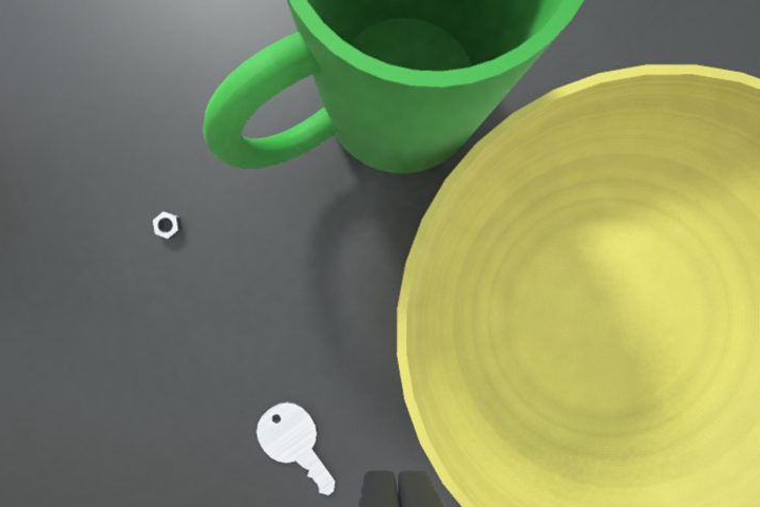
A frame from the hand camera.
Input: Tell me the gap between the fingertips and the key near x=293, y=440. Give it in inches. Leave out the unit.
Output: 3.2
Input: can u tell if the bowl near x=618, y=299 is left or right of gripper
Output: right
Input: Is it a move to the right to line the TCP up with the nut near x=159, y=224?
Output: No.
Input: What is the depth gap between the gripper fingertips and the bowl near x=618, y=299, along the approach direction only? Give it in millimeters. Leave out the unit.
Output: 67
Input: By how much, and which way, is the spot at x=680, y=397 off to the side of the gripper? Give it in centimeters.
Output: right by 11.9
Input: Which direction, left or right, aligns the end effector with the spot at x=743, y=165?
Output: right
